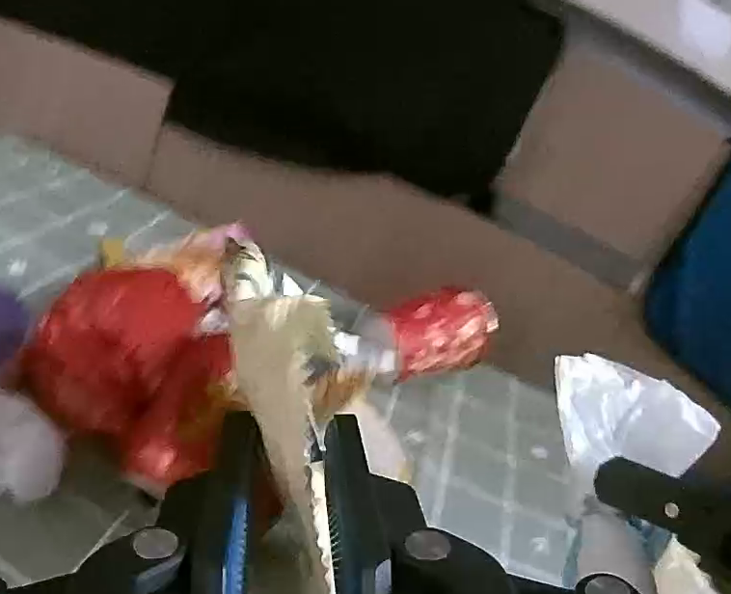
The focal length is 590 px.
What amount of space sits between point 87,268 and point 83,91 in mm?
224

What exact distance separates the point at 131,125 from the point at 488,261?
0.34m

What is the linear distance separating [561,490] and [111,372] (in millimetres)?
309

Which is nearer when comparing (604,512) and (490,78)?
(604,512)

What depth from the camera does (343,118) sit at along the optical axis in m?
0.45

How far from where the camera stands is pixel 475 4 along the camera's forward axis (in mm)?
400

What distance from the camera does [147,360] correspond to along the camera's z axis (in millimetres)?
245

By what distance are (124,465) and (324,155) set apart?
12.52 inches

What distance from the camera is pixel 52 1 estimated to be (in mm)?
455

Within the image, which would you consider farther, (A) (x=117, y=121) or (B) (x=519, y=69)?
(A) (x=117, y=121)

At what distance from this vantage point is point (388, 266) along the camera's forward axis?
1.639 ft

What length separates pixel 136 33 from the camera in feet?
1.49

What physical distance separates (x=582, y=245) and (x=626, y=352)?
0.10m

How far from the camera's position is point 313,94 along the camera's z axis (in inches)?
17.51

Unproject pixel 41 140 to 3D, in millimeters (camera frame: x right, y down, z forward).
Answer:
(-322, -158, 517)

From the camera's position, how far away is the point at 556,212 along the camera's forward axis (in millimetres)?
458

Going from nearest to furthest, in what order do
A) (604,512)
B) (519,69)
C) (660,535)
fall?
(660,535), (604,512), (519,69)

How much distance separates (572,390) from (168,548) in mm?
209

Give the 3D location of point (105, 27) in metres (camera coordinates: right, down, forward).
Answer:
(-0.229, -0.244, 0.458)

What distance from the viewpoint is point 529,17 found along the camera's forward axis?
399 millimetres

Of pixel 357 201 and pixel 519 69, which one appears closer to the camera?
pixel 519 69

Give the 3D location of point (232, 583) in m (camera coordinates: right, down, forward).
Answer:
(-0.017, 0.039, 0.072)

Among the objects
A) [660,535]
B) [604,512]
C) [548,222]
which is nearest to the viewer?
[660,535]
